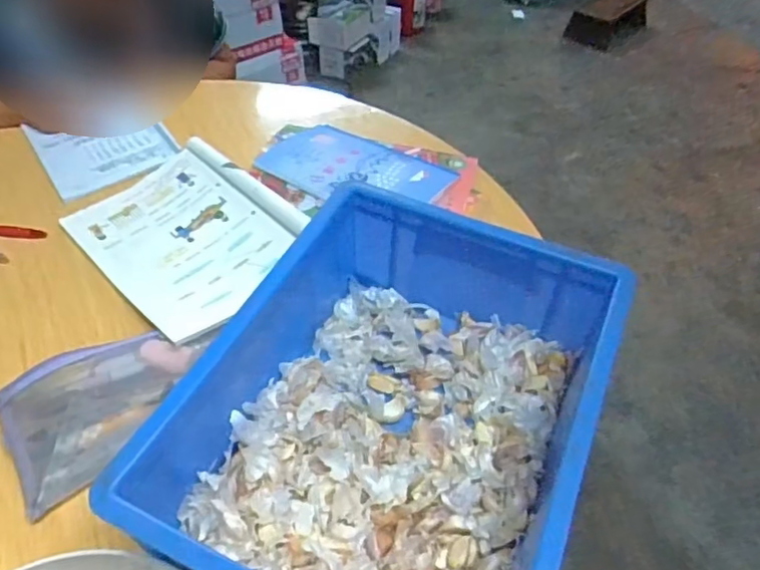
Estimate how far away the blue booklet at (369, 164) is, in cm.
73.3
